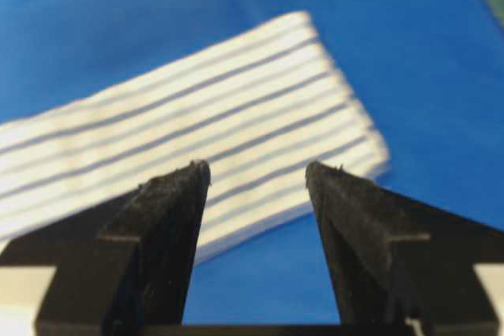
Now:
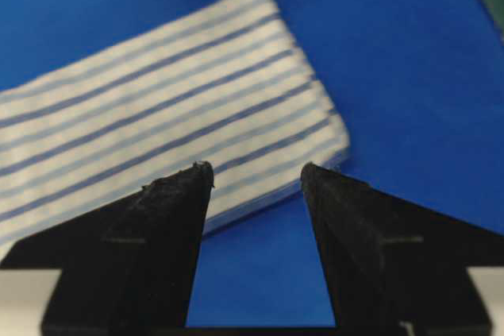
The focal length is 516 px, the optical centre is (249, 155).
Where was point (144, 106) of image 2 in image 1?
[197, 120]
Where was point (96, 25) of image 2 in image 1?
[152, 45]
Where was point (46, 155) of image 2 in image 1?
[109, 161]
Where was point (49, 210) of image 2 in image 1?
hidden
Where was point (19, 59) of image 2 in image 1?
[83, 74]
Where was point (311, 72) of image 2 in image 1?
[349, 92]
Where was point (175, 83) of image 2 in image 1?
[224, 99]
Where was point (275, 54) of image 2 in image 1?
[313, 75]
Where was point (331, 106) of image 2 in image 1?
[367, 124]
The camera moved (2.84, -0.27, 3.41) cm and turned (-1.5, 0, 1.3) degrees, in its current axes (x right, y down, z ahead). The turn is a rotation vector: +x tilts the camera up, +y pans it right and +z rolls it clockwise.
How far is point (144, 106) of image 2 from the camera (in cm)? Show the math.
In image 1: (197, 120)
Lens distortion: small
Corrected for the turn = (197, 120) rotated by (1.5, 0, -1.3) degrees = (196, 108)
Disparity in x = 196 − 144 = 52 px
Pixels from centre = 196 − 249 = -53 px
Depth = (focal length × move right − pixels from centre × move ahead) / disparity = (516 × 2.84 − (-53) × 3.41) / 52 = (1465.44 − (-180.73)) / 52 = 1646.17 / 52 = 31.7 cm
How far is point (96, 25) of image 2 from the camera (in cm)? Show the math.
In image 1: (152, 45)
Lens distortion: small
Corrected for the turn = (152, 45) rotated by (1.5, 0, -1.3) degrees = (149, 33)
Disparity in x = 149 − 96 = 53 px
Pixels from centre = 149 − 249 = -100 px
Depth = (focal length × move right − pixels from centre × move ahead) / disparity = (516 × 2.84 − (-100) × 3.41) / 53 = (1465.44 − (-341)) / 53 = 1806.44 / 53 = 34.1 cm
